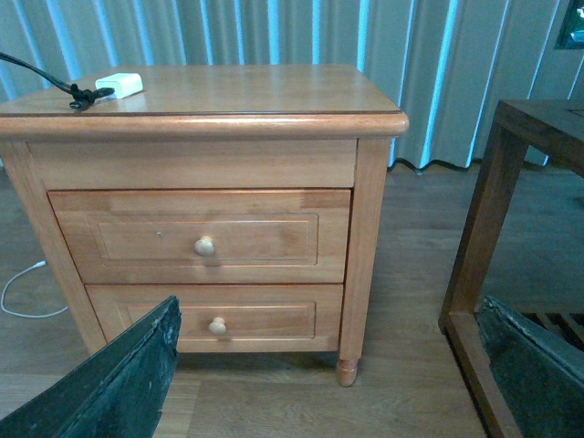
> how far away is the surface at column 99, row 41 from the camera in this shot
Approximately 1.30 m.
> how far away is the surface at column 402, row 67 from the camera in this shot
Approximately 1.41 m.
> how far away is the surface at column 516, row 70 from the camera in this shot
Approximately 1.35 m.
